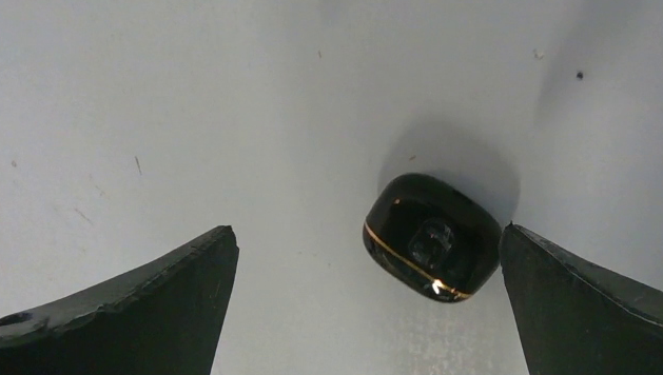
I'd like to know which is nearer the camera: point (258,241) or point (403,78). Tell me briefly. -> Of point (258,241) and point (403,78), the shallower in depth is point (403,78).
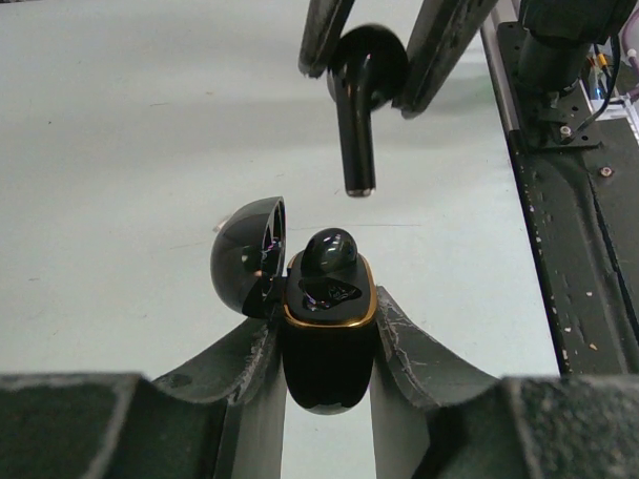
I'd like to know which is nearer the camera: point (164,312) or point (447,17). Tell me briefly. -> Of point (164,312) and point (447,17), the shallower in depth is point (447,17).
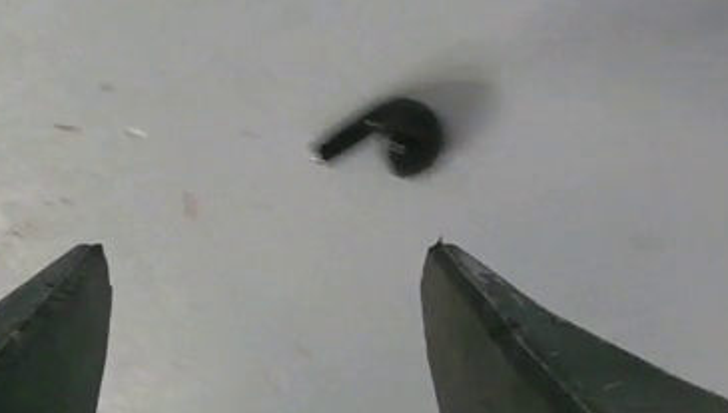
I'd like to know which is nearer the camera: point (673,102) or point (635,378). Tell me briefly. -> Of point (673,102) and point (635,378), the shallower in depth is point (635,378).
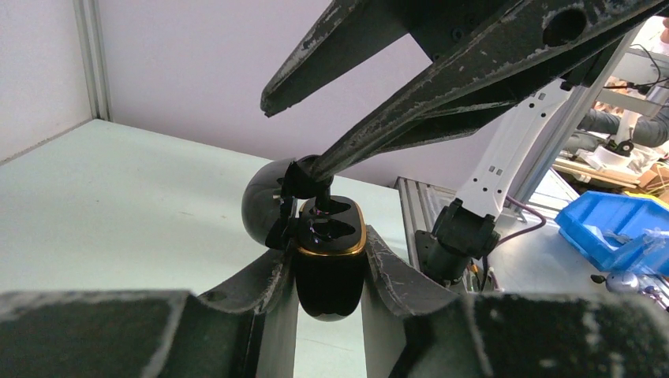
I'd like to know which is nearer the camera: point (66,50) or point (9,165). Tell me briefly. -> Of point (66,50) and point (9,165), the shallower in depth is point (9,165).
